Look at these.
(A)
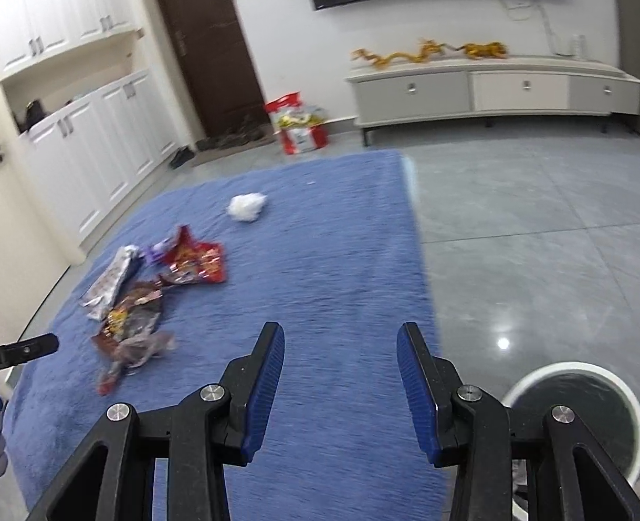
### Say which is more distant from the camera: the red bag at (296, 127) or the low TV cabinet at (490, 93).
the red bag

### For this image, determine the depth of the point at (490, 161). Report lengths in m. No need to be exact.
1.3 metres

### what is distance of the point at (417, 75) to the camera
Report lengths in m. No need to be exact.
1.4 metres

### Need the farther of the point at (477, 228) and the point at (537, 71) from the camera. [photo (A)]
the point at (537, 71)

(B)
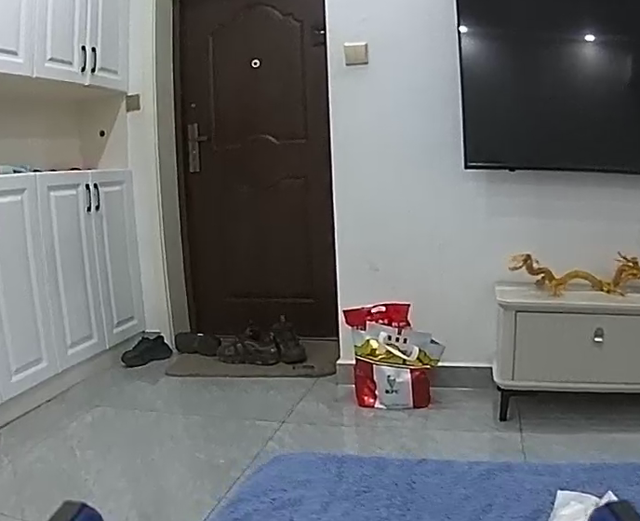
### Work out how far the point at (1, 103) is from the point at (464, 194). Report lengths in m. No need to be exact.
1.9 metres

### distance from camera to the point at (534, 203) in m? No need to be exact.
1.9 metres

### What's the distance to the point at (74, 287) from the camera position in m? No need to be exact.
2.4 metres

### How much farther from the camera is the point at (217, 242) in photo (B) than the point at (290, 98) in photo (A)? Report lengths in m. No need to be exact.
1.3 metres

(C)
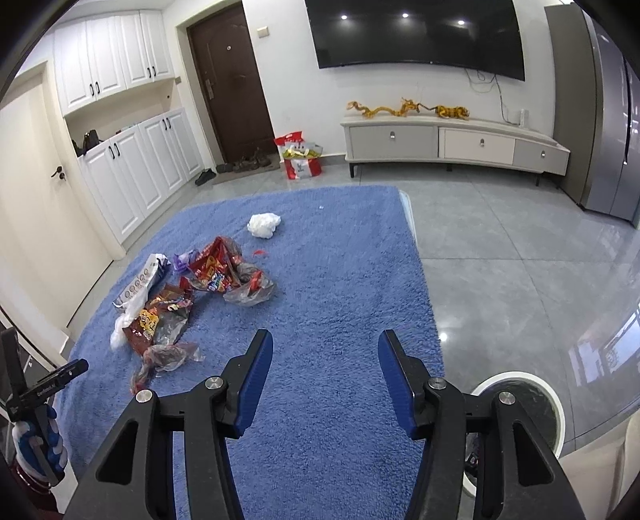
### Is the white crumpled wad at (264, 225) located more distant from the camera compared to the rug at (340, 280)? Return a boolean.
true

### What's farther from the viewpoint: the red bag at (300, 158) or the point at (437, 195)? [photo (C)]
the red bag at (300, 158)

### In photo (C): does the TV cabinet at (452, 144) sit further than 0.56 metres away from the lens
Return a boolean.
true

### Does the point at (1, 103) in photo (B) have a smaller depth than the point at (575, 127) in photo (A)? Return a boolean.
false

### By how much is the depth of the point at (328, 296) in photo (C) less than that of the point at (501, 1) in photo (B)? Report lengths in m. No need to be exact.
1.5 metres

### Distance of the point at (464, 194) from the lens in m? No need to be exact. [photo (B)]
2.0 metres

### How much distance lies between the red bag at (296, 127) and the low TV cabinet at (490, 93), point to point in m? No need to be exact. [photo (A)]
1.1 metres

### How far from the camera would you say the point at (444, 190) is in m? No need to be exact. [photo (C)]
1.3 metres

